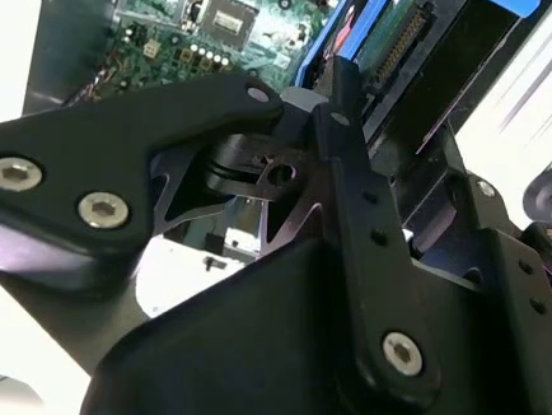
Would you mind estimating how wide the processor chip seen at column 228, row 22 is? Use meters. Answer in JSON. Answer: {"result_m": 0.040}
Need depth of the processor chip seen at column 228, row 22 from the camera. Use meters. Answer in JSON. Answer: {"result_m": 0.442}
